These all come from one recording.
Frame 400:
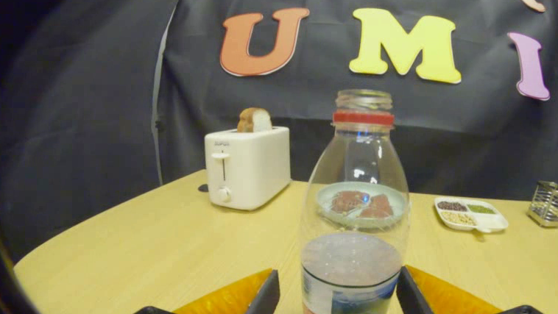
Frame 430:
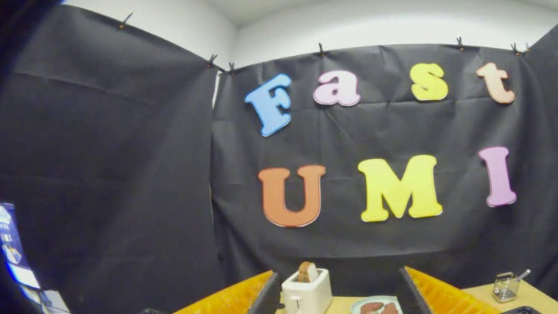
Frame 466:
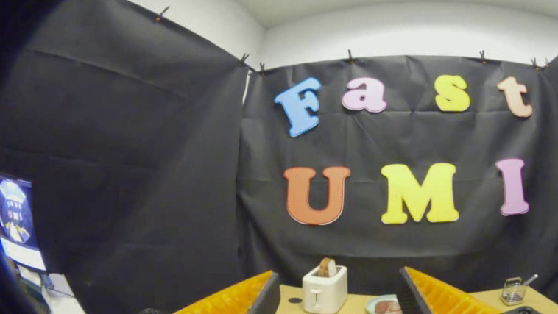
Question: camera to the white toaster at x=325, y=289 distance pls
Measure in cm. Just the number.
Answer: 65.3

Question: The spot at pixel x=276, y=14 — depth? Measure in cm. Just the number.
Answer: 234.8

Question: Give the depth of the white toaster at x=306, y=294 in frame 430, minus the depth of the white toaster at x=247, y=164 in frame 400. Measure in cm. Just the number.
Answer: 18.8

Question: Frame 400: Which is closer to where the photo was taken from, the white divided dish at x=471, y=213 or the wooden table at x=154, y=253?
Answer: wooden table

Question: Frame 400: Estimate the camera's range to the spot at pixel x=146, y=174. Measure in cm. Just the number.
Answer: 83.3

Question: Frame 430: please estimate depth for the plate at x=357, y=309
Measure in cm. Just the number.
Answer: 62.8

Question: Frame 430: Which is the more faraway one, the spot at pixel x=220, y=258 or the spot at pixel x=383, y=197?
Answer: spot at pixel x=220, y=258

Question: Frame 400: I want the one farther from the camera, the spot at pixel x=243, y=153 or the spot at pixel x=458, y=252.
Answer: spot at pixel x=243, y=153

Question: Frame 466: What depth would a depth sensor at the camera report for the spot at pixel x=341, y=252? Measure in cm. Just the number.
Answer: 94.0

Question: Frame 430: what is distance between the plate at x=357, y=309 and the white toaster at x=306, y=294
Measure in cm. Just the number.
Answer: 20.7

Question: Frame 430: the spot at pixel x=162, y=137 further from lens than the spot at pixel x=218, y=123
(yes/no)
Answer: no

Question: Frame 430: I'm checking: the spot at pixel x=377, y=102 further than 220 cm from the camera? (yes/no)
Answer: no

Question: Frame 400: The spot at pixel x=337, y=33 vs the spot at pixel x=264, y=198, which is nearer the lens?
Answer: spot at pixel x=264, y=198

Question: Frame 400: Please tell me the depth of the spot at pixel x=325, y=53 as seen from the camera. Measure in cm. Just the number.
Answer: 66.8

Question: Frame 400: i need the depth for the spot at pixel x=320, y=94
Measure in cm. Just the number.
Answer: 67.5

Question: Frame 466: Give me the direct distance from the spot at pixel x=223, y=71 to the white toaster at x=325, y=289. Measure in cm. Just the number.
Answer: 136.9

